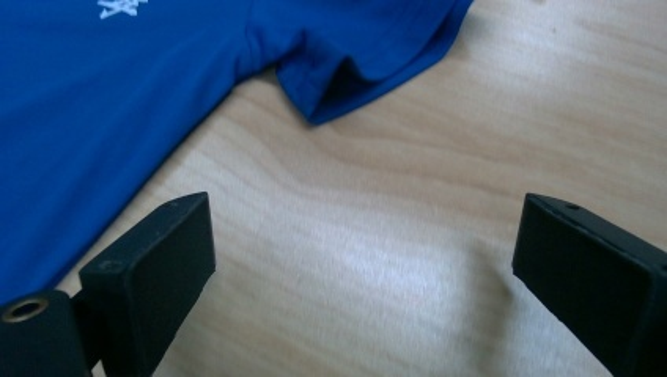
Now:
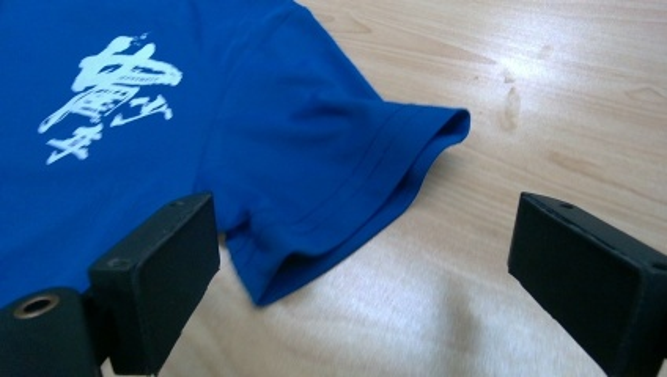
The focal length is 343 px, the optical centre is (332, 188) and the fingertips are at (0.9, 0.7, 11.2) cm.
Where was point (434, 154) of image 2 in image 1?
[466, 7]
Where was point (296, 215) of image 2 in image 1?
[349, 44]
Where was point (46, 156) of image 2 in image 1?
[97, 13]
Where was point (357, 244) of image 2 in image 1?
[400, 81]
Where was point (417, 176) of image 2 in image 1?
[452, 28]
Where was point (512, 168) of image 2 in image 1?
[542, 30]
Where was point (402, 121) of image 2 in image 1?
out of view
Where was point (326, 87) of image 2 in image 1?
out of view
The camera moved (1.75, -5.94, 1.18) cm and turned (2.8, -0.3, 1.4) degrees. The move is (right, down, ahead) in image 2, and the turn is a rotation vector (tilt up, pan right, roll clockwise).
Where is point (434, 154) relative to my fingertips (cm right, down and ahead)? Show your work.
Match in image 1: (466, 7)
Lens distortion: small
Corrected for the turn = (466, 7) rotated by (-2.8, 0.3, -1.4) degrees = (461, 24)
Parallax in y = 24 - 154 = -130 px
Pixels from centre = 24 - 188 = -164 px
Depth = (focal length * move down - pixels from centre * move ahead) / parallax = (343 * (-5.94) - (-164) * 1.18) / (-130) = (-2037.42 - (-193.52)) / (-130) = -1843.9 / (-130) = 14.2 cm
Right of the camera = (x - centre x) * depth / focal length = (434 - 332) * 14.2 / 343 = 4.2 cm
Down from the camera = (y - centre y) * depth / focal length = (154 - 188) * 14.2 / 343 = -1.4 cm
From the fingertips = (right, down, depth) - fingertips = (4.2, -1.4, 14.2) - (0.9, 0.7, 11.2) = (3.3, -2.1, 3.0) cm
Between the fingers? no
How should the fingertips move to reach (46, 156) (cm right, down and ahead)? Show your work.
Match in image 1: (97, 13)
Lens distortion: small
Corrected for the turn = (97, 13) rotated by (-2.8, 0.3, -1.4) degrees = (101, 40)
Parallax in y = 40 - 156 = -116 px
Pixels from centre = 40 - 188 = -148 px
Depth = (focal length * move down - pixels from centre * move ahead) / parallax = (343 * (-5.94) - (-148) * 1.18) / (-116) = (-2037.42 - (-174.64)) / (-116) = -1862.78 / (-116) = 16.1 cm
Right of the camera ≈ -13.6 cm
Down from the camera ≈ -1.5 cm
From the fingertips = (right, down, depth) - fingertips = (-13.6, -1.5, 16.1) - (0.9, 0.7, 11.2) = (-14.5, -2.2, 4.9) cm
Between the fingers? no
